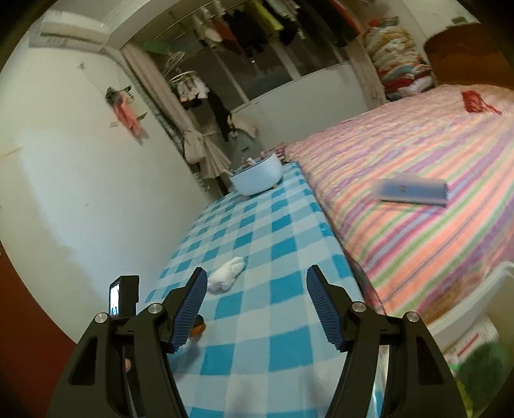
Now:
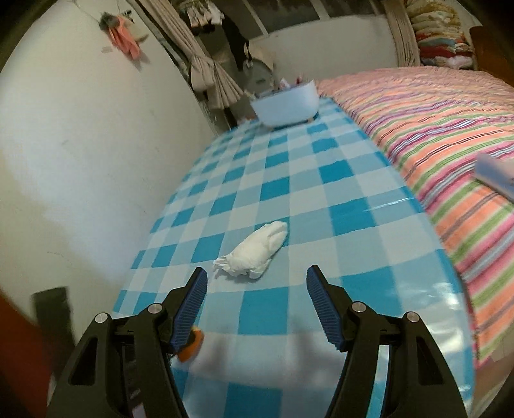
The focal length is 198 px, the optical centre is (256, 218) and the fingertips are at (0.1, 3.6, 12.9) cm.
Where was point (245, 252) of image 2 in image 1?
[218, 272]
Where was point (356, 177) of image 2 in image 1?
[292, 224]
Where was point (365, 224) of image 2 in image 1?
[290, 250]
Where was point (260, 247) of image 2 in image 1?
[226, 269]
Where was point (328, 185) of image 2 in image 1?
[275, 232]
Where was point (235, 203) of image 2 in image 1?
[218, 253]
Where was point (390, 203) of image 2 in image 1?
[309, 235]
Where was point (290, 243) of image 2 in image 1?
[246, 269]
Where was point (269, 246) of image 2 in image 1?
[231, 269]
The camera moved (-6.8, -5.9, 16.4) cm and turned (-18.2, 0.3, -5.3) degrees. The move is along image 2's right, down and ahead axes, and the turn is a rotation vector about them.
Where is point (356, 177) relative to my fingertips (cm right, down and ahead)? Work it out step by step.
Same point in image 1: (292, 224)
Lens distortion: too large to triangulate
Depth ≈ 27.6 cm
Right of the camera ≈ 15.5 cm
Down from the camera ≈ -6.4 cm
From the fingertips = (right, down, depth) - fingertips = (15.5, -6.4, 27.6) - (0.1, 3.6, 12.9) = (15.4, -10.0, 14.7) cm
Is that point where the fingertips would close? no
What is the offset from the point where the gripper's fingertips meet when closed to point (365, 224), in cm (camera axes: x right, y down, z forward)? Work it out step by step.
Same point in image 1: (290, 250)
Lens distortion: too large to triangulate
Depth ≈ 21.2 cm
Right of the camera ≈ 13.0 cm
Down from the camera ≈ 0.7 cm
From the fingertips = (right, down, depth) - fingertips = (13.0, 0.7, 21.2) - (0.1, 3.6, 12.9) = (12.9, -2.9, 8.3) cm
Is that point where the fingertips would close? no
